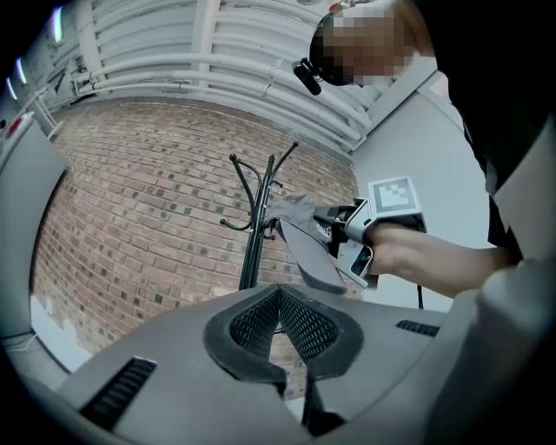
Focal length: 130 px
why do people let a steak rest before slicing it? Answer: resting helps the meat hold on to more of its juices when it's cut.
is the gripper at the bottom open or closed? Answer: it's open
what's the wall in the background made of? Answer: brick
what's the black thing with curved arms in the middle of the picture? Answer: a coat rack
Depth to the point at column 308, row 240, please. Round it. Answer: about 22 cm
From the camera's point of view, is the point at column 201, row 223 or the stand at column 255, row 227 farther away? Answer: the point at column 201, row 223
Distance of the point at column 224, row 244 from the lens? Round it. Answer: about 64 cm
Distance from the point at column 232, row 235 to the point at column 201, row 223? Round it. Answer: about 17 cm
